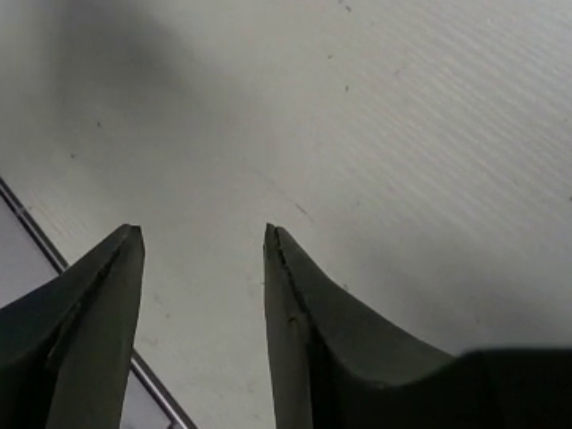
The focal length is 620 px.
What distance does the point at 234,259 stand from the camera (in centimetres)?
33.5

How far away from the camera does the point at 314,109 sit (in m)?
0.29

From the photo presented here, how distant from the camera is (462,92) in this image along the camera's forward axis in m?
0.25

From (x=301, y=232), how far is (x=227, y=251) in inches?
1.94

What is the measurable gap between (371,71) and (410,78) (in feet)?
0.06

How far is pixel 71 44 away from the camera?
37.4 centimetres

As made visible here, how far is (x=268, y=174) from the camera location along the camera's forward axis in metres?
0.31

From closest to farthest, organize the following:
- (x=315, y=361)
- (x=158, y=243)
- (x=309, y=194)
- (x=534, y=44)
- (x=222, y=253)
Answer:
(x=315, y=361) < (x=534, y=44) < (x=309, y=194) < (x=222, y=253) < (x=158, y=243)

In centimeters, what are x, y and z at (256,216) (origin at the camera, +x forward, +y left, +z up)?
(32.2, 1.6, -0.1)

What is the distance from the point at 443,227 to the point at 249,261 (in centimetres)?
10.6

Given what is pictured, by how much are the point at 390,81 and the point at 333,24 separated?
0.04 meters

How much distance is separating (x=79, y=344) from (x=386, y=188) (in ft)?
0.69

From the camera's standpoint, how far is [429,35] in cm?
25.6

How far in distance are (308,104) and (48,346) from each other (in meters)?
0.23

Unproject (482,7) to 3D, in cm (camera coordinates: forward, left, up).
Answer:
(24.3, -7.7, 8.1)

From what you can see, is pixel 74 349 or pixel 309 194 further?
pixel 309 194

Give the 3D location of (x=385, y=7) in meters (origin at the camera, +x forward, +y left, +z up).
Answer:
(0.264, -0.042, 0.089)

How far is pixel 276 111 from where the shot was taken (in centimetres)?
30.2

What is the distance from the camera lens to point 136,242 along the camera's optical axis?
0.458ft

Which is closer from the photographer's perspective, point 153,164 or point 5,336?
point 5,336

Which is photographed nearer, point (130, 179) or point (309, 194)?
point (309, 194)

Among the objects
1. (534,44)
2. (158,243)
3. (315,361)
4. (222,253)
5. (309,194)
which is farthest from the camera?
(158,243)

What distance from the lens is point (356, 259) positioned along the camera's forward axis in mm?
295
